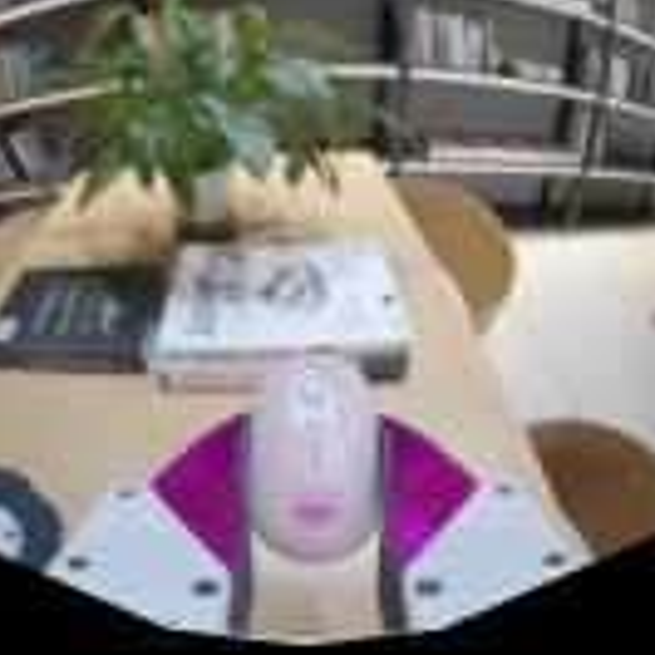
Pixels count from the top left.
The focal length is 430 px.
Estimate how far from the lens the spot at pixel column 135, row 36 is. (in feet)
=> 4.3 feet
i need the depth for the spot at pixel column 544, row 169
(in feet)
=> 6.2 feet
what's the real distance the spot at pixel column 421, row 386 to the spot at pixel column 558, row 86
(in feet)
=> 6.5 feet
